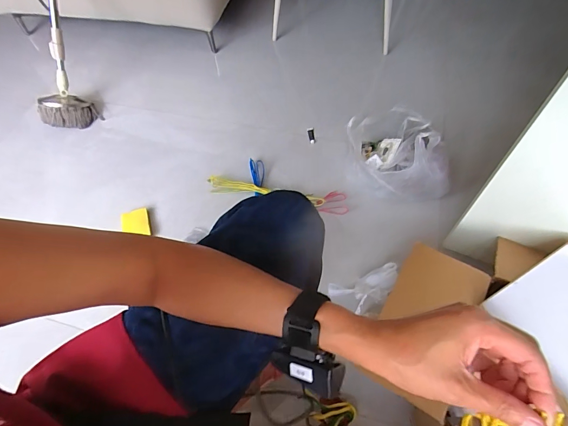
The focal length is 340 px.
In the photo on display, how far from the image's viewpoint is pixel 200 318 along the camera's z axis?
0.360 metres

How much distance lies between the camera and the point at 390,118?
3.091 ft

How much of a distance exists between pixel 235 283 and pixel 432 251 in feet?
1.567

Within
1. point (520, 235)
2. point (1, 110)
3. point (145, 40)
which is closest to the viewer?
point (520, 235)

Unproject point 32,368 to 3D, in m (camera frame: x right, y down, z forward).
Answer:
(-0.307, 0.190, 0.427)

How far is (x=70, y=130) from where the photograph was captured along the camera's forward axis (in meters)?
1.204

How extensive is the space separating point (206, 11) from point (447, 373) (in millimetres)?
1374

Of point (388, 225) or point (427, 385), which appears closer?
point (427, 385)

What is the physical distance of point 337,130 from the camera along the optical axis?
1.106 meters

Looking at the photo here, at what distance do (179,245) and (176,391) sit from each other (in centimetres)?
17.2

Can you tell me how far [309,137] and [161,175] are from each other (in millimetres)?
500

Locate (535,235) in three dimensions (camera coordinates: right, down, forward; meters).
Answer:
(0.532, 0.048, 0.726)

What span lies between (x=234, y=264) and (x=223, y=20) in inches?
54.64

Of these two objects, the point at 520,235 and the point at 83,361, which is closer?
the point at 83,361

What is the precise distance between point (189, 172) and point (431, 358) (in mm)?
964

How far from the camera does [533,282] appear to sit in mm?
633

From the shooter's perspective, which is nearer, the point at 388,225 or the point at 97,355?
the point at 97,355

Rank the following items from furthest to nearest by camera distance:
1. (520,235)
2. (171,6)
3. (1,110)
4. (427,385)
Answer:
(1,110)
(171,6)
(520,235)
(427,385)

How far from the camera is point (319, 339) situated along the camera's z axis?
1.007 feet

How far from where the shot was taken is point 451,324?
0.269m

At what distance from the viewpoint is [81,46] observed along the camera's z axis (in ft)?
4.762

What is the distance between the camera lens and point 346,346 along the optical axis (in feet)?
0.963

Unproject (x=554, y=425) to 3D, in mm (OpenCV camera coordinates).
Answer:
(196, 153, 251)
